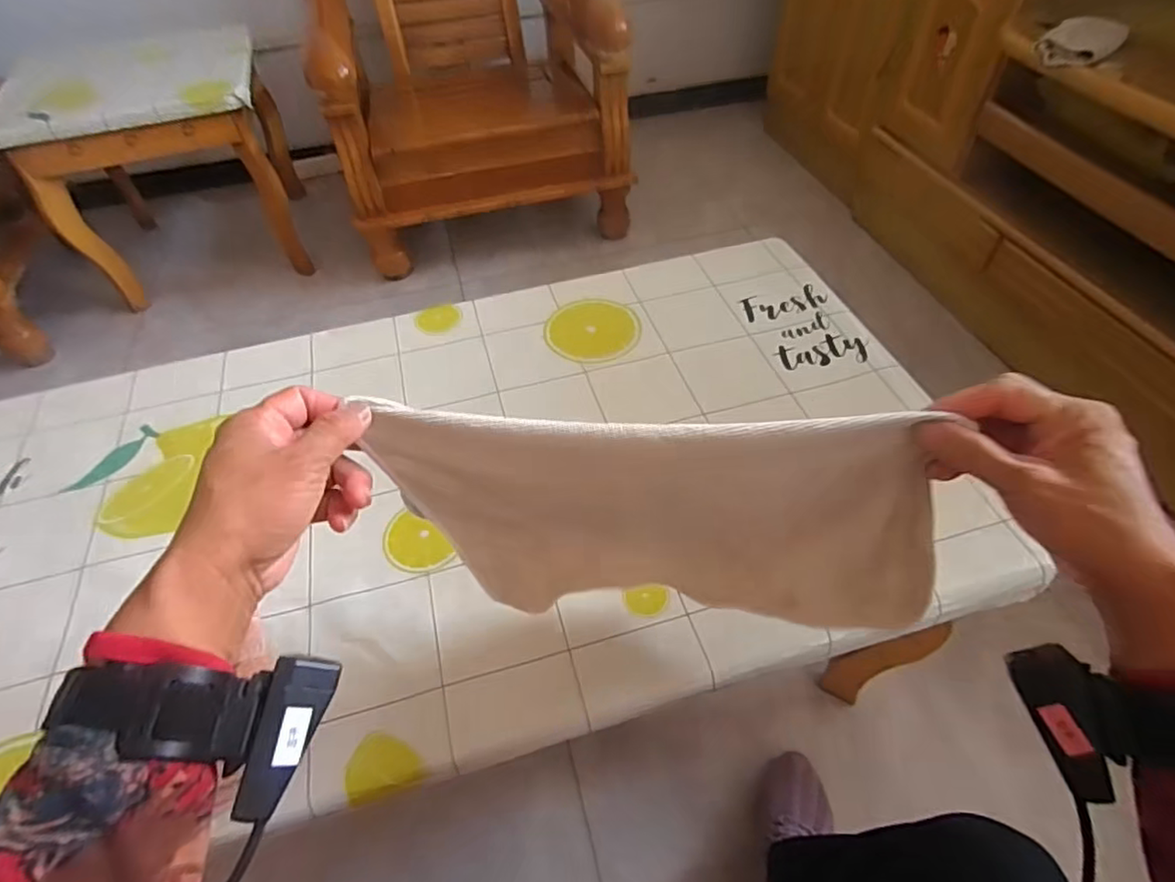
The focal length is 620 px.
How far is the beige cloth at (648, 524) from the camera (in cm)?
40.3
